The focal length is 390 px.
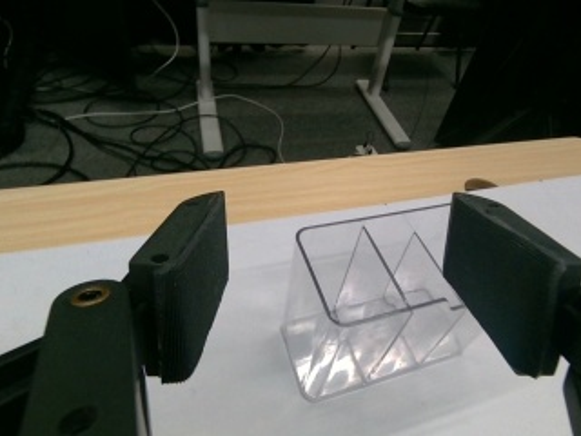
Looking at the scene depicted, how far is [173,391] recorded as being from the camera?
0.814ft

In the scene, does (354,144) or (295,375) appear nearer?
(295,375)

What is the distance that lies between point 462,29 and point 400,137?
0.974 m

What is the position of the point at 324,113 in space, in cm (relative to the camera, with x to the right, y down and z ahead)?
(14.6, -44.6, 167.5)

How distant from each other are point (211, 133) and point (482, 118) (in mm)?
956

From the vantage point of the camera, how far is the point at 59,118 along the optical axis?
145.4 cm

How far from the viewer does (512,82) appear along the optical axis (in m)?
1.179

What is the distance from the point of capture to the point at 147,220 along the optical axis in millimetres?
366

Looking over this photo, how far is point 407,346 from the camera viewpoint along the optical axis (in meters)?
0.227

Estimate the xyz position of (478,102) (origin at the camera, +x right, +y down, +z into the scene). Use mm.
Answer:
(641, -393, 1302)

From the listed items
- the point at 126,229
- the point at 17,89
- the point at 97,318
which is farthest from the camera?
the point at 17,89

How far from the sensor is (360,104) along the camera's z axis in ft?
5.782

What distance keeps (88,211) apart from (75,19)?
1326 mm

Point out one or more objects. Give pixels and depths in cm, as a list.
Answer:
- organiser (376, 302): 27.8 cm

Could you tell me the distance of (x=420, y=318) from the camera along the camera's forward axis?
19.9 cm

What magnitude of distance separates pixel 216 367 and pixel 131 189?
0.211 metres

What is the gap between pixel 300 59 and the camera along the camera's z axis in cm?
200.2

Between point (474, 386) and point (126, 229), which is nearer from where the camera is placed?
point (474, 386)
